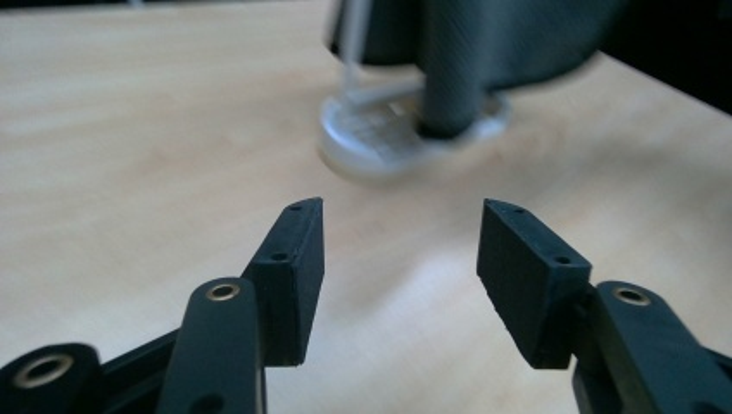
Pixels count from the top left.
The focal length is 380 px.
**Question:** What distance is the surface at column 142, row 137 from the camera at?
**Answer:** 9.7 inches

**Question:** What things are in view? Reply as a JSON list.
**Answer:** ["gripper jaws", "wooden tabletop", "whitish base", "dark object above the base", "thin grey rod"]

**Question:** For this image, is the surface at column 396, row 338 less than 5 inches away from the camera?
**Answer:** No

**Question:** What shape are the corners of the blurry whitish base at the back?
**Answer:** The corners of the base are rounded.

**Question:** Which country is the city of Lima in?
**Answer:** Lima is in Peru.

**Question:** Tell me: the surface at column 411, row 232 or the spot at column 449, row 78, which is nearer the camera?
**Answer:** The spot at column 449, row 78

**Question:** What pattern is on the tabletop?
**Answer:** Pale wood grain

